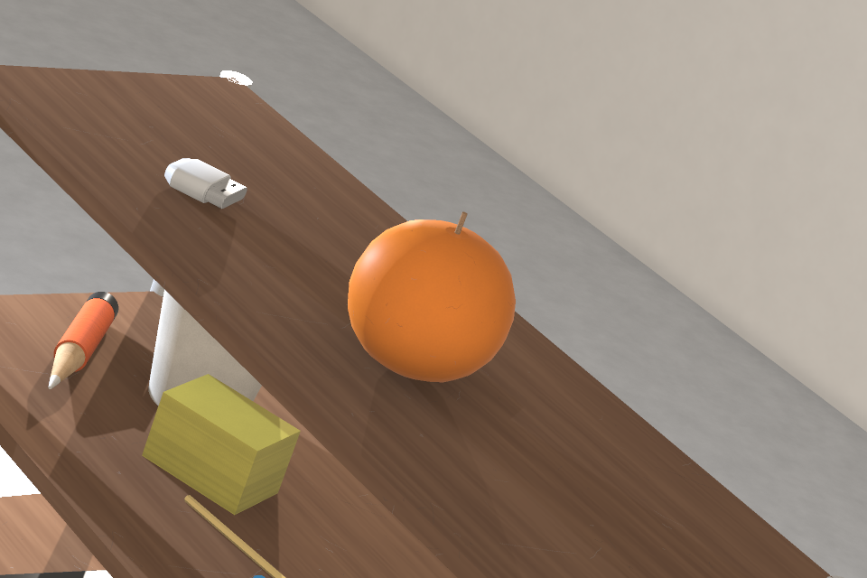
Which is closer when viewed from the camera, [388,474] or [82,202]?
[388,474]

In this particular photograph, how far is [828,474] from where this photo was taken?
3967 millimetres

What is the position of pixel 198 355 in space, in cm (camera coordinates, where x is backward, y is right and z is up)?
(-120.1, -12.4, -3.5)

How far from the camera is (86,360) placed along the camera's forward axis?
48.23 inches

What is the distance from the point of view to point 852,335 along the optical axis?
421.2 centimetres

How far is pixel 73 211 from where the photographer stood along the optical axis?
3874 mm

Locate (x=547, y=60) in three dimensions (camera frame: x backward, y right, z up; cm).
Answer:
(-475.5, 23.8, 47.8)

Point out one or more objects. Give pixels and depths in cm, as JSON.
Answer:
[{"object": "block", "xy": [220, 443], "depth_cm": 114.9}]

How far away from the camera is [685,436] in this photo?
12.809ft

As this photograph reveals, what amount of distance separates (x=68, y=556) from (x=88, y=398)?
6.27 inches

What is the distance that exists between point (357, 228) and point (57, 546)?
309 millimetres

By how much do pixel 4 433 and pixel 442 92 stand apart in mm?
3875

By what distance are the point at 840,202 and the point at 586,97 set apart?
0.675 metres

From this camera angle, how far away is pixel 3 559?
1.306m

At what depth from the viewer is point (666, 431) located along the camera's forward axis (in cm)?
389.9

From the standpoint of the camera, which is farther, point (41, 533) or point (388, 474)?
point (41, 533)

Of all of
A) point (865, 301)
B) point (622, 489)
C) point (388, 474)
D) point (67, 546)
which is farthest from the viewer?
point (865, 301)

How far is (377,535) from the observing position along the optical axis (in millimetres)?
1185
